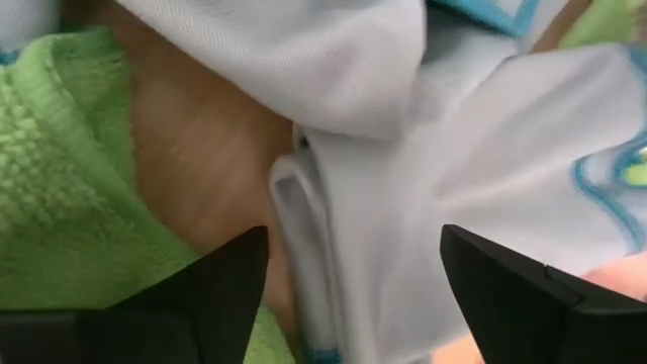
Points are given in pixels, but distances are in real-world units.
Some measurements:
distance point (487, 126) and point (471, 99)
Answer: 1.5 cm.
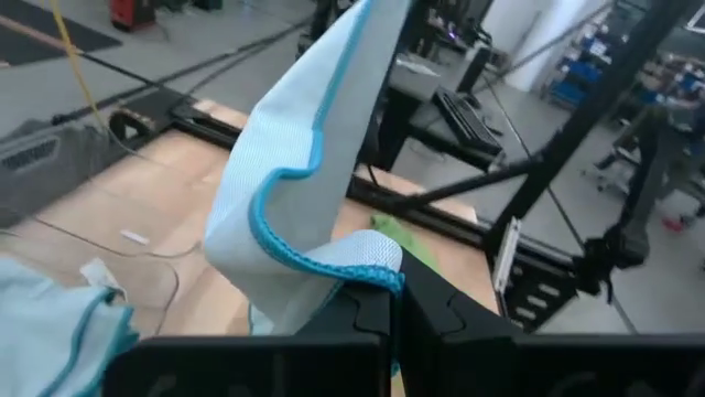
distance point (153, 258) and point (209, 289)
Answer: 8.9 cm.
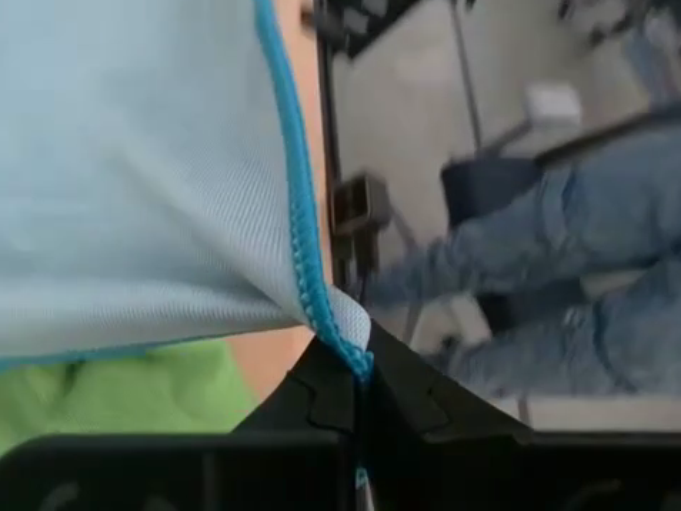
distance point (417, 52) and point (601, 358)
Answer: 181.9 cm.
